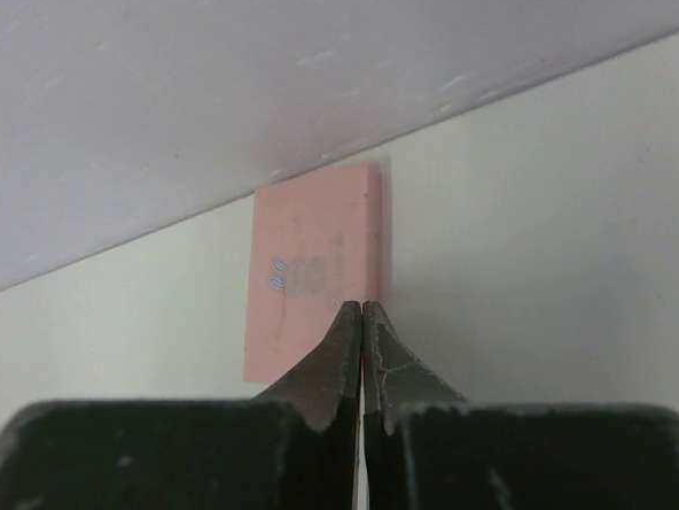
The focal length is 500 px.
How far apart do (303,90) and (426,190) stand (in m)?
0.050

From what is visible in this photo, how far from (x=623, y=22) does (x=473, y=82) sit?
0.134ft

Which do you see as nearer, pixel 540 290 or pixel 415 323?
pixel 540 290

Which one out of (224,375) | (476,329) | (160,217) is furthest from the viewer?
(160,217)

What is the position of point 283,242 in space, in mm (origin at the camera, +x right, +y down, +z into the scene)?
(-20, -4, 184)

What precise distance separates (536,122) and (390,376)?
0.097 meters

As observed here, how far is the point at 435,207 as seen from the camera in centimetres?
15.8

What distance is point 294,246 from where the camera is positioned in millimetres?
180

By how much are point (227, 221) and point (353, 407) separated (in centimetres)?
15.4

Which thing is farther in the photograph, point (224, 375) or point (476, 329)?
point (224, 375)

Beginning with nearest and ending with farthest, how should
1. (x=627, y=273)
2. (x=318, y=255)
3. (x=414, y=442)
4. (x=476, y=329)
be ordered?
(x=414, y=442) < (x=627, y=273) < (x=476, y=329) < (x=318, y=255)

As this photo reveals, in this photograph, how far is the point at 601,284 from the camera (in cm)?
12.5

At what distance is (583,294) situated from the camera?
0.127m

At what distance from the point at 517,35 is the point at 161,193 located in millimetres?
149

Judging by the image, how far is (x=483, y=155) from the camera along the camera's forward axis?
15.2 centimetres

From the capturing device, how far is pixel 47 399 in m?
0.272

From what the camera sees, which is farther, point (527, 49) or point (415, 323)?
point (415, 323)

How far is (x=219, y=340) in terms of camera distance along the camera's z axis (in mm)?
204

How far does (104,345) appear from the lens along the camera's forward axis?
251mm

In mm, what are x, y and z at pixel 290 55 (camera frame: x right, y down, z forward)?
(-13, -52, 131)

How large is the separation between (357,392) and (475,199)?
8.7 centimetres

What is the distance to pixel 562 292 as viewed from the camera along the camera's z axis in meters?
0.130

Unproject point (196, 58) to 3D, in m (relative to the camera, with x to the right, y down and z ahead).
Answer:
(-0.037, -0.051, 0.131)
